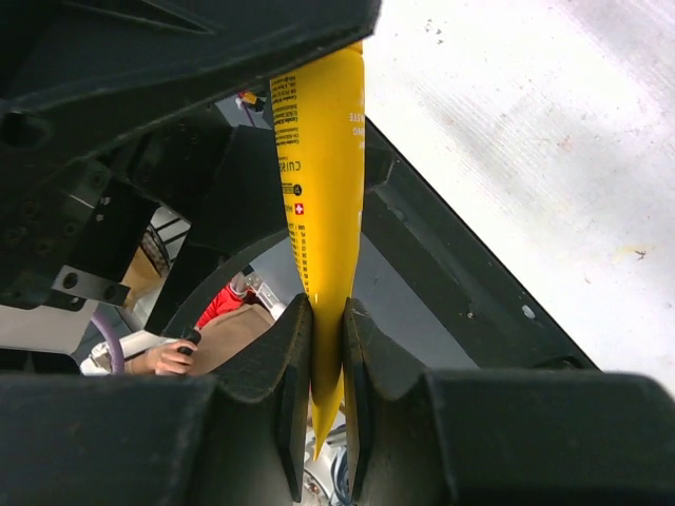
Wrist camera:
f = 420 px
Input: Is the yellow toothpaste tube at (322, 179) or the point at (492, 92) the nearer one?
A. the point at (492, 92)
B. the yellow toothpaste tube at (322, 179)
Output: B. the yellow toothpaste tube at (322, 179)
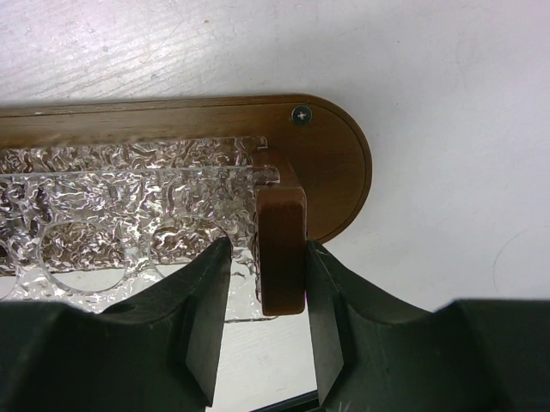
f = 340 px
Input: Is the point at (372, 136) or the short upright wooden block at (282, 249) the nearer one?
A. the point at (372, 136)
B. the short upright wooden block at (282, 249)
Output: B. the short upright wooden block at (282, 249)
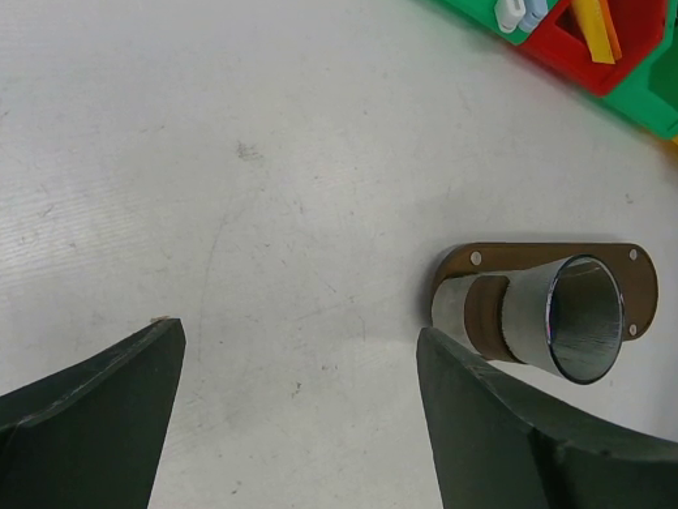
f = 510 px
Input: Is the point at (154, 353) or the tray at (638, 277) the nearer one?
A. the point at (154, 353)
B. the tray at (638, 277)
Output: A. the point at (154, 353)
